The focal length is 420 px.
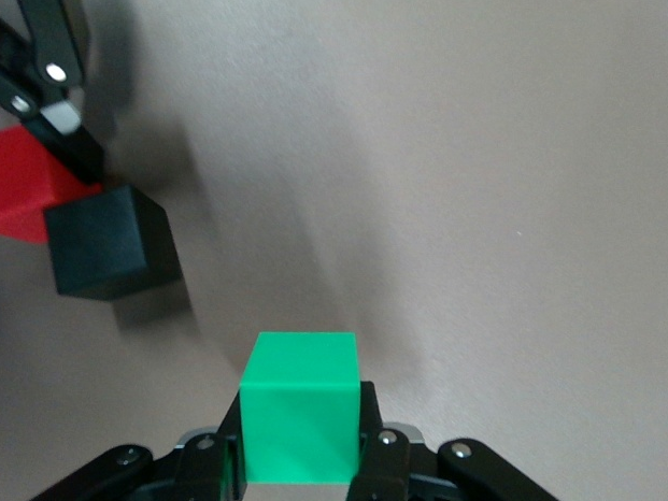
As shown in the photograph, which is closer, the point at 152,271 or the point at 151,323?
the point at 152,271

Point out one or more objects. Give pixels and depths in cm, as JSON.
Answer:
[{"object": "green cube", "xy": [301, 408], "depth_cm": 11.4}, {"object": "red cube", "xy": [25, 192], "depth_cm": 15.2}, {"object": "black cube", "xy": [111, 244], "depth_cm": 15.3}]

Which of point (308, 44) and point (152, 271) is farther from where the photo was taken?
point (308, 44)

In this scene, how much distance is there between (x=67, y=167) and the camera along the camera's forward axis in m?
0.17

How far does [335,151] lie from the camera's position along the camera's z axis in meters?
0.19

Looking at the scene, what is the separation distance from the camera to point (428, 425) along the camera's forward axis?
0.18m

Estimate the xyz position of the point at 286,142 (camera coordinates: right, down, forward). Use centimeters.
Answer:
(-2.2, -5.0, 19.2)

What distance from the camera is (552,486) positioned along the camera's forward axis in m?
0.18

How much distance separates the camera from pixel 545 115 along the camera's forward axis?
19.4 centimetres

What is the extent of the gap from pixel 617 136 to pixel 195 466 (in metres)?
0.22

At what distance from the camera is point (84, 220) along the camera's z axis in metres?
0.15

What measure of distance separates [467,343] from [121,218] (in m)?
0.15

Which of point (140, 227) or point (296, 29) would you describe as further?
point (296, 29)

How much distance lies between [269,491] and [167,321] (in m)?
0.09

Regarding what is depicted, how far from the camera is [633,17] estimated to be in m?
0.20

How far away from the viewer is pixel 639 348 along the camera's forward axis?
18.6 cm

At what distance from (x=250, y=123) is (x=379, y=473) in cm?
15.6

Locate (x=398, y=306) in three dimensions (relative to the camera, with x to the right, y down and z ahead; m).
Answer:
(0.029, 0.025, 0.187)
